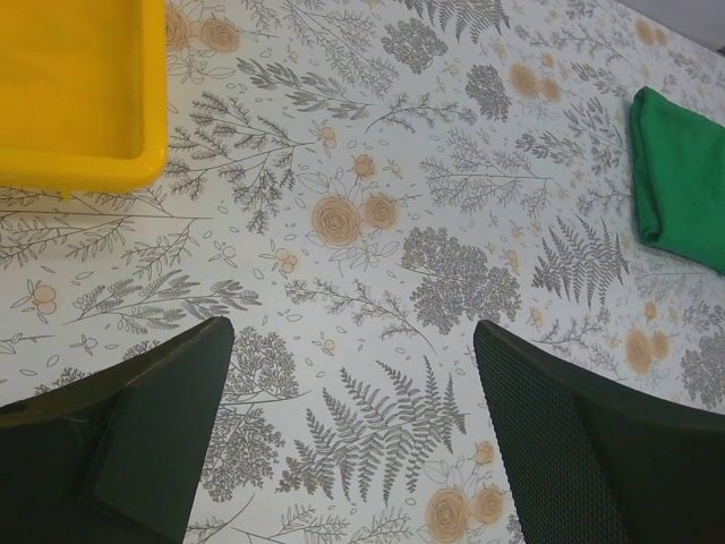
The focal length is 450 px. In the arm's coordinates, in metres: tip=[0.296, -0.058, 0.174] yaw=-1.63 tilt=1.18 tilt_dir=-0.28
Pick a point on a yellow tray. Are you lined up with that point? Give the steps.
Yellow tray: at (75, 88)
Where the gripper would land if it went straight down: (238, 357)
Gap right in the picture ≈ -0.114 m
Gap up in the picture ≈ 0.159 m
Picture right, in the arm's axes = (cos(yaw), sin(yaw)) = (cos(-1.63), sin(-1.63)) = (-0.059, -0.998)
Picture up, in the arm's axes = (-sin(yaw), cos(yaw)) = (0.998, -0.059)
Move = gap right × picture right + gap up × picture up = -0.114 × (-0.059, -0.998) + 0.159 × (0.998, -0.059) = (0.165, 0.104) m
Goal = tip + move = (0.296, -0.058) + (0.165, 0.104) = (0.461, 0.046) m
Distance to move = √(0.165² + 0.104²) = 0.195 m
Lined up (within 0.02 m)? 0.195 ≥ 0.02, so no
